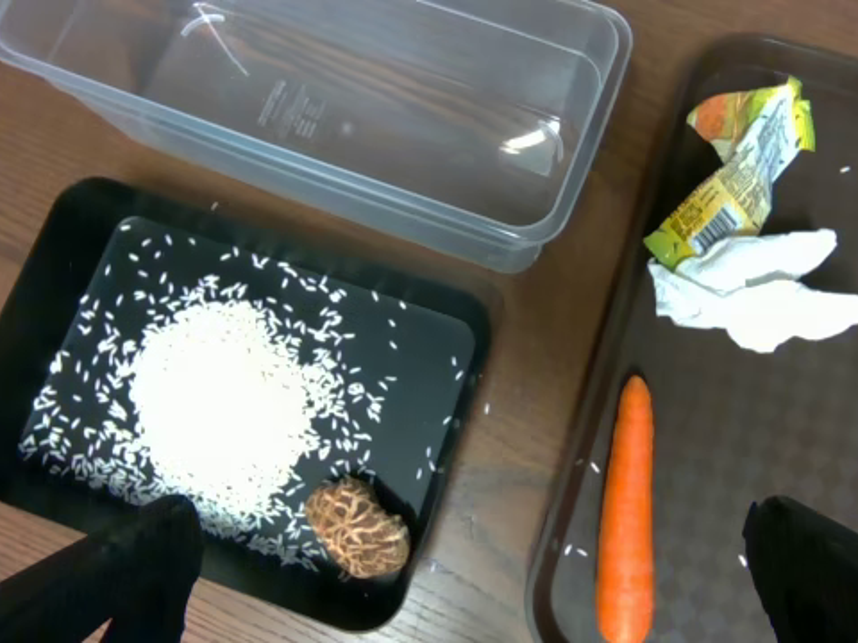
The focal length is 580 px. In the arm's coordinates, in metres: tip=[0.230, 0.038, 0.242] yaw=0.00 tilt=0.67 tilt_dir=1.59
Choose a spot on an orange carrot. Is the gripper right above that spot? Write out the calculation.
Orange carrot: pixel (626, 579)
Where the gripper would land: (481, 469)
Error right in the picture ≈ 0.076 m
Error up in the picture ≈ -0.054 m
Picture right, in the arm's axes = (cos(yaw), sin(yaw)) = (cos(0.00), sin(0.00)) = (1.000, 0.000)
Picture up, in the arm's axes = (-sin(yaw), cos(yaw)) = (0.000, 1.000)
Move = error right × picture right + error up × picture up = 0.076 × (1.000, 0.000) + (-0.054) × (0.000, 1.000) = (0.076, -0.054) m
Target = tip + move = (0.230, 0.038) + (0.076, -0.054) = (0.306, -0.016) m
Distance to move = √(0.076² + (-0.054)²) = 0.093 m
Lined up (within 0.02 m)? 0.093 ≥ 0.02, so no
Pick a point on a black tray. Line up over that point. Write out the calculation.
Black tray: pixel (769, 418)
Where the gripper would land: (481, 469)
Error right in the picture ≈ 0.170 m
Error up in the picture ≈ 0.031 m
Picture right, in the arm's axes = (cos(yaw), sin(yaw)) = (cos(0.00), sin(0.00)) = (1.000, 0.000)
Picture up, in the arm's axes = (-sin(yaw), cos(yaw)) = (0.000, 1.000)
Move = error right × picture right + error up × picture up = 0.170 × (1.000, 0.000) + 0.031 × (0.000, 1.000) = (0.170, 0.031) m
Target = tip + move = (0.230, 0.038) + (0.170, 0.031) = (0.400, 0.069) m
Distance to move = √(0.170² + 0.031²) = 0.173 m
Lined up before the move (within 0.02 m)? 0.173 ≥ 0.02, so no
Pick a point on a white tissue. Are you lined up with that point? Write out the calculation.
White tissue: pixel (733, 292)
Where the gripper would land: (481, 469)
Error right in the picture ≈ 0.141 m
Error up in the picture ≈ 0.100 m
Picture right, in the arm's axes = (cos(yaw), sin(yaw)) = (cos(0.00), sin(0.00)) = (1.000, 0.000)
Picture up, in the arm's axes = (-sin(yaw), cos(yaw)) = (0.000, 1.000)
Move = error right × picture right + error up × picture up = 0.141 × (1.000, 0.000) + 0.100 × (0.000, 1.000) = (0.141, 0.100) m
Target = tip + move = (0.230, 0.038) + (0.141, 0.100) = (0.371, 0.138) m
Distance to move = √(0.141² + 0.100²) = 0.173 m
Lined up (within 0.02 m)? 0.173 ≥ 0.02, so no
